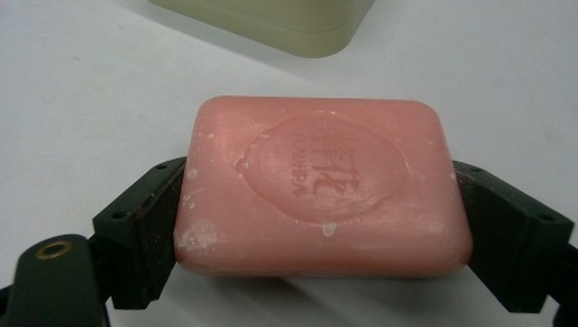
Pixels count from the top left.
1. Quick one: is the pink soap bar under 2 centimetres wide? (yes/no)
no
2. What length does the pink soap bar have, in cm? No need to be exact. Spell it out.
seven centimetres
